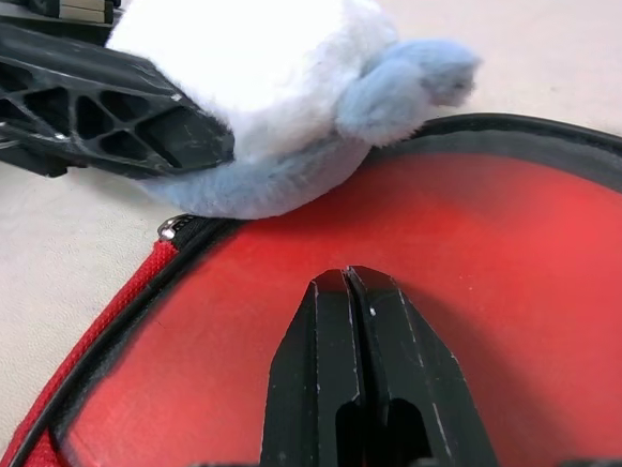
Q1. For this image, determine the depth of the spot at (597, 374). [mm]
A1. Its depth is about 85 mm.

Q2. I'd like the distance from the camera to the spot at (453, 280). [mm]
A2. I'd estimate 101 mm.

Q3. I'd like the distance from the camera to the spot at (95, 344). [mm]
A3. 101 mm.

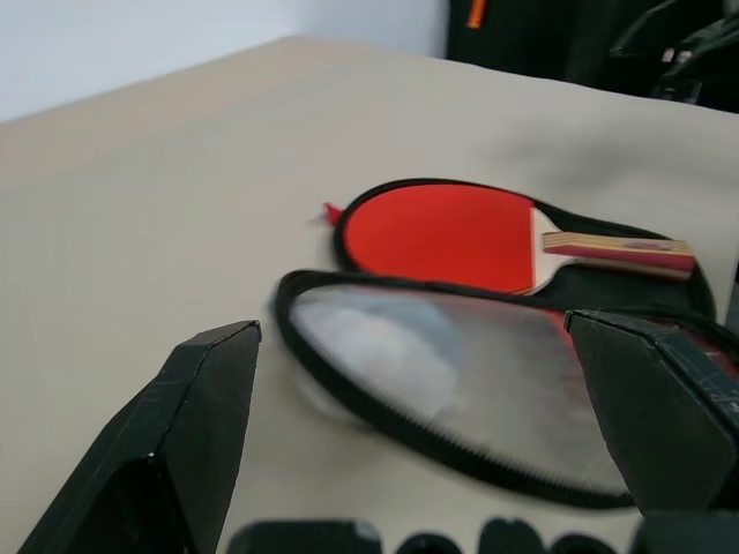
Q4. For this image, determine the depth of the spot at (708, 428). [mm]
A4. Its depth is about 61 mm.

Q5. I'd like the distance from the camera to the spot at (637, 374). [mm]
A5. I'd estimate 77 mm.

Q6. I'd like the distance from the camera to the spot at (670, 383). [mm]
A6. 68 mm.

